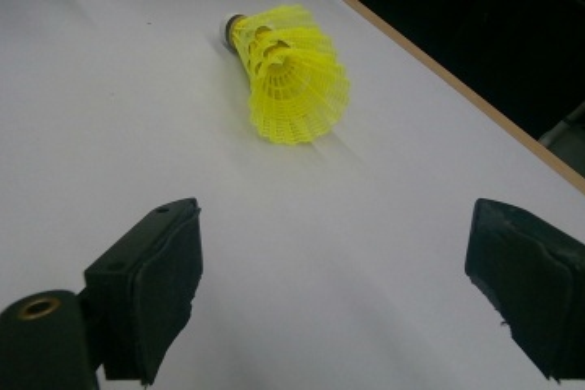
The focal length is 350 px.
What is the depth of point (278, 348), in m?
0.147
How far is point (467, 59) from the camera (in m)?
1.403
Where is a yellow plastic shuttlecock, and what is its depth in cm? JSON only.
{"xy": [296, 75], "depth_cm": 24.4}
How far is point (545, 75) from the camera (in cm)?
135.9
